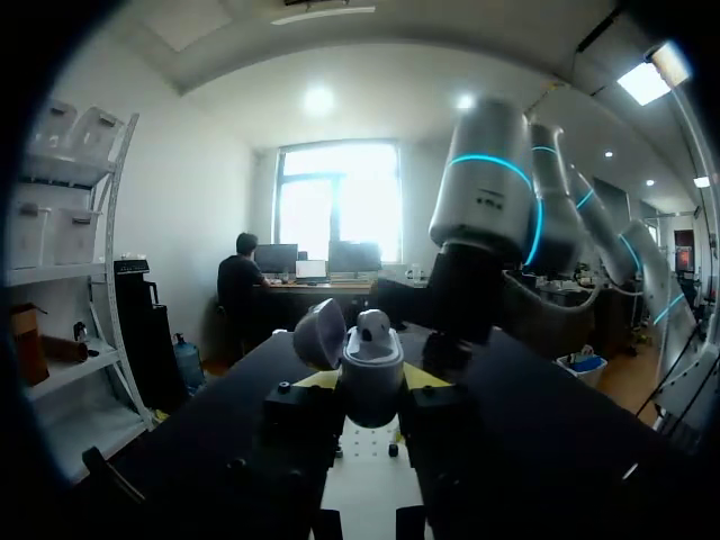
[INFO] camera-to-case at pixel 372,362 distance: 0.09 metres.
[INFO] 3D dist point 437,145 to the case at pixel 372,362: 3.19 metres.
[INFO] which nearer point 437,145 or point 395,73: Point 395,73.
